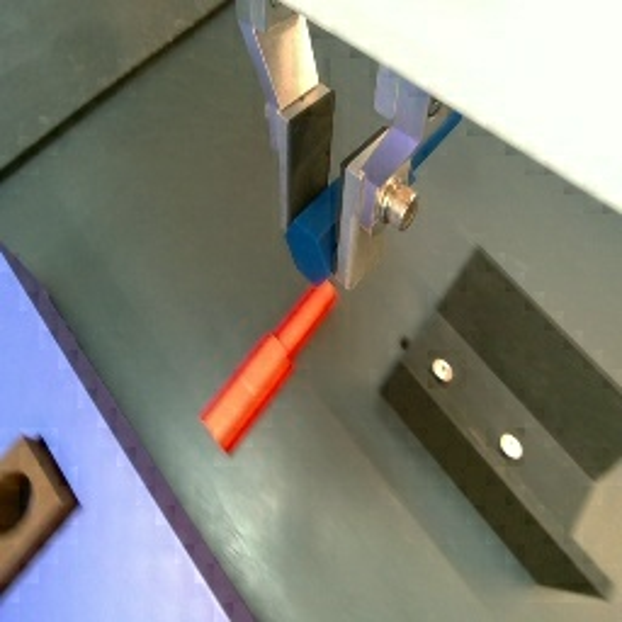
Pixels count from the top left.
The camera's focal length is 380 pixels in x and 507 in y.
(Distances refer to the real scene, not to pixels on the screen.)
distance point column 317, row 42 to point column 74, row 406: 29.2 centimeters.
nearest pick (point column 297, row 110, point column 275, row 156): Point column 297, row 110.
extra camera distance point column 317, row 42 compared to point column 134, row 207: 6.2 centimeters.
